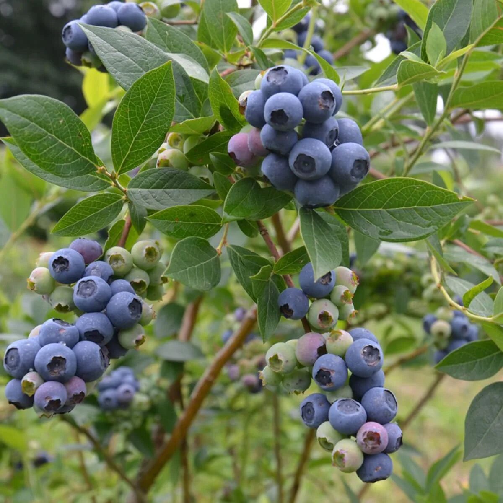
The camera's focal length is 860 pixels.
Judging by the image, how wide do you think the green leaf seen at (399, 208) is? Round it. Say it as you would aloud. two centimetres
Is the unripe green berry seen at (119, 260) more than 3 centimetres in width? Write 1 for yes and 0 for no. 0
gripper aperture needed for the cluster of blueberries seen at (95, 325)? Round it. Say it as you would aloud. four centimetres
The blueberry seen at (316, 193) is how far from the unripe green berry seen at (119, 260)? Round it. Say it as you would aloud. eight centimetres
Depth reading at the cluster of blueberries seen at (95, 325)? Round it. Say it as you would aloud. thirty centimetres
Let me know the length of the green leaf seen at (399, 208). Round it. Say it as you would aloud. five centimetres
